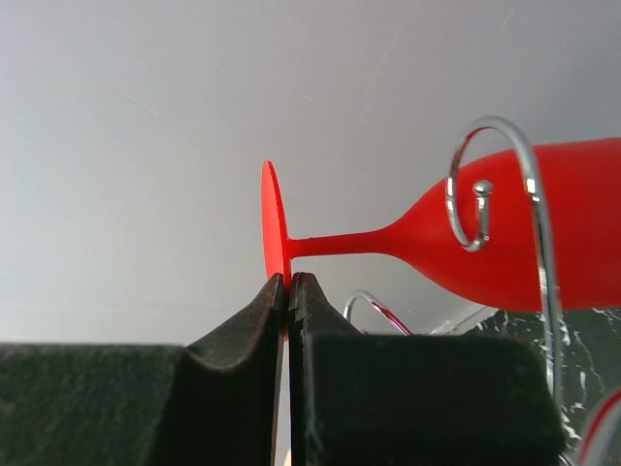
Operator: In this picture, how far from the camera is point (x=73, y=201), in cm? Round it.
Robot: 39cm.
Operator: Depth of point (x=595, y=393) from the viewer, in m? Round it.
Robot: 0.41m.
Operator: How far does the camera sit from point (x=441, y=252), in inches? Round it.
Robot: 6in.
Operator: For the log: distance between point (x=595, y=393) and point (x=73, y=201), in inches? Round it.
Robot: 23in.
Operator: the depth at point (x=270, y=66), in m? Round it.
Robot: 0.29m.
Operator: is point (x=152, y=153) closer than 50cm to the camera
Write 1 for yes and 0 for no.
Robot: 1
